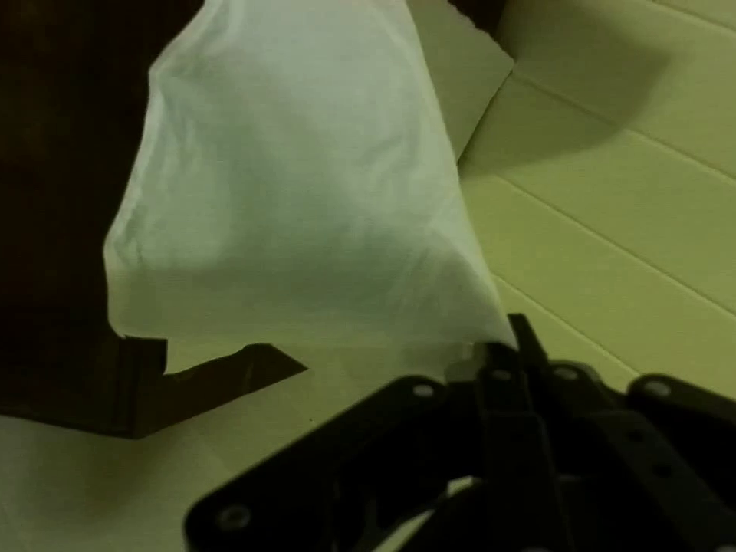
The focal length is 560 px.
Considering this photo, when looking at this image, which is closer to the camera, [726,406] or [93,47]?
[726,406]

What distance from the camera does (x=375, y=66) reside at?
15.3cm

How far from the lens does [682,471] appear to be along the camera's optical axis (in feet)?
0.280

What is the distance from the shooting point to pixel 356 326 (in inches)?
6.53

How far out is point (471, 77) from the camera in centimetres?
45.4

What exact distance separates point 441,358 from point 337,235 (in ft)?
0.149

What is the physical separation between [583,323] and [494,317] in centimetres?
36.4

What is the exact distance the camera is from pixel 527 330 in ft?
0.499

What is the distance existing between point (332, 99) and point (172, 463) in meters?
0.429

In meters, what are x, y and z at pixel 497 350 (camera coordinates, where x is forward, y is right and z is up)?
(0.141, 0.033, -0.019)

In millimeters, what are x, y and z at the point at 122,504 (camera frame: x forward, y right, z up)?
(452, -191, -179)

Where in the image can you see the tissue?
[294, 192]

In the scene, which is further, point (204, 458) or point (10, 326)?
point (204, 458)

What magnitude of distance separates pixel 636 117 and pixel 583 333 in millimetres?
183

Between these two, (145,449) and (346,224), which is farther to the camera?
(145,449)

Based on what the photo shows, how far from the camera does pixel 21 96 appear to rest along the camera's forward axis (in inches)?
11.24

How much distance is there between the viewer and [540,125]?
18.55 inches

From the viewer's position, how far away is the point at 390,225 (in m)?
0.154
